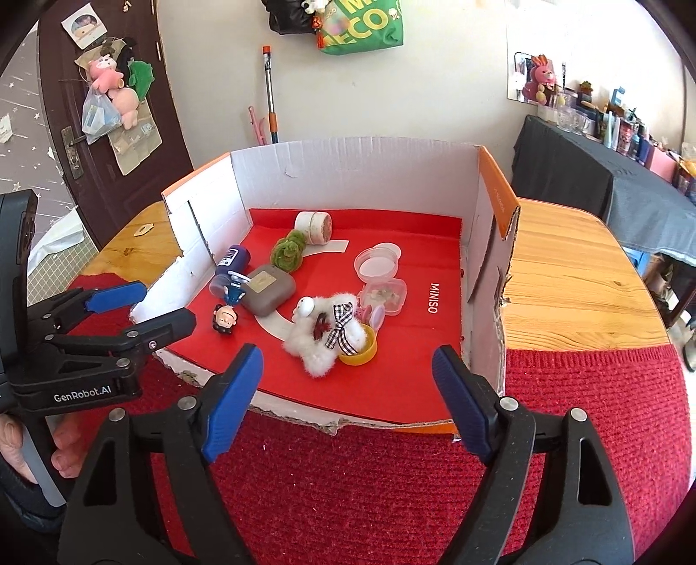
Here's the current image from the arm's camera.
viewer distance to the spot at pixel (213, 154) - 133.7 cm.
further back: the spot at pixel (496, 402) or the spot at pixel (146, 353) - The spot at pixel (146, 353).
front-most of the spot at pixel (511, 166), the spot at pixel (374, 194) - The spot at pixel (374, 194).
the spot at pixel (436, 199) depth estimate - 25.0 cm.
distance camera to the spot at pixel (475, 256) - 21.7 cm.
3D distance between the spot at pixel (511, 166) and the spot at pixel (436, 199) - 112.3 cm.
